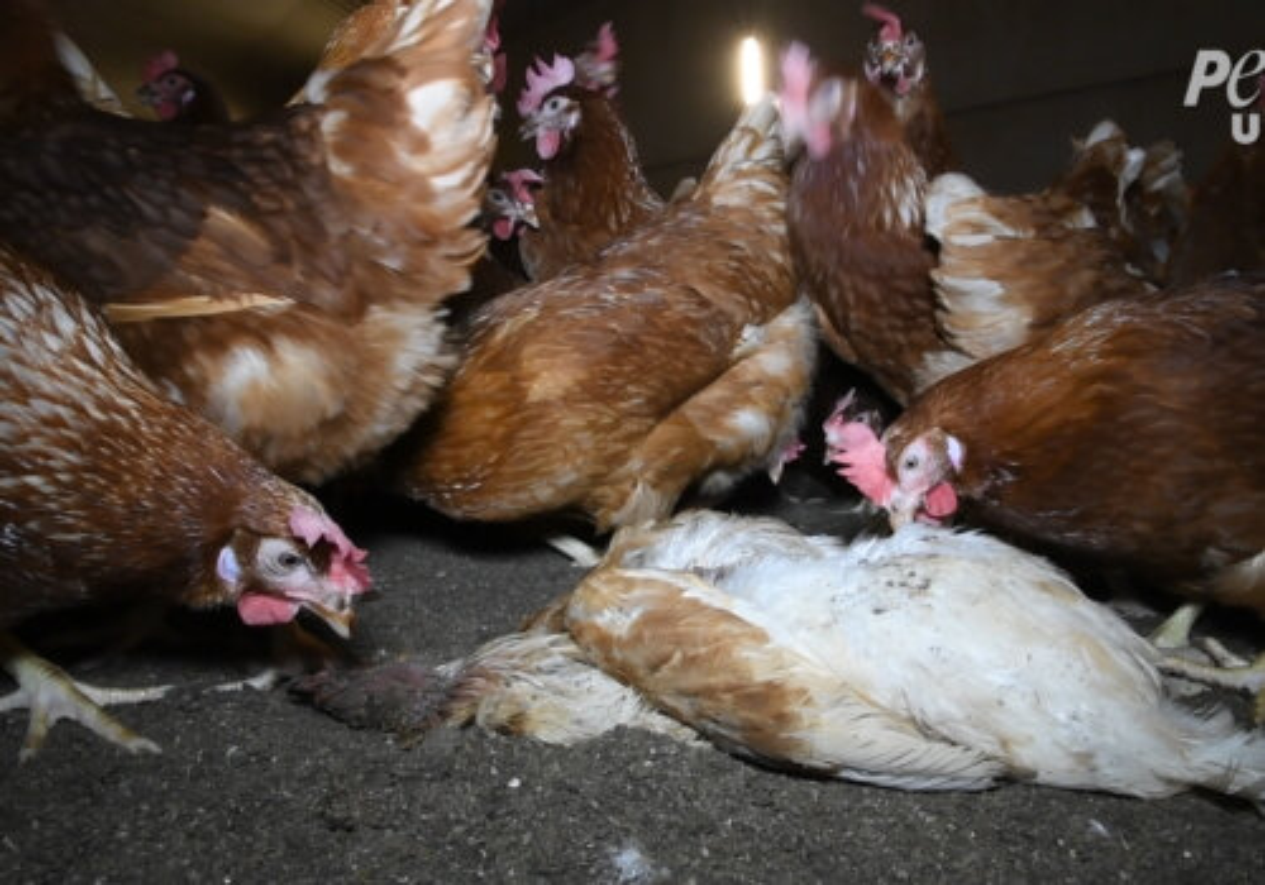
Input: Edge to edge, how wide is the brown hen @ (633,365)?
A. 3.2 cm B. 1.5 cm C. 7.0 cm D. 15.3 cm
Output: D. 15.3 cm
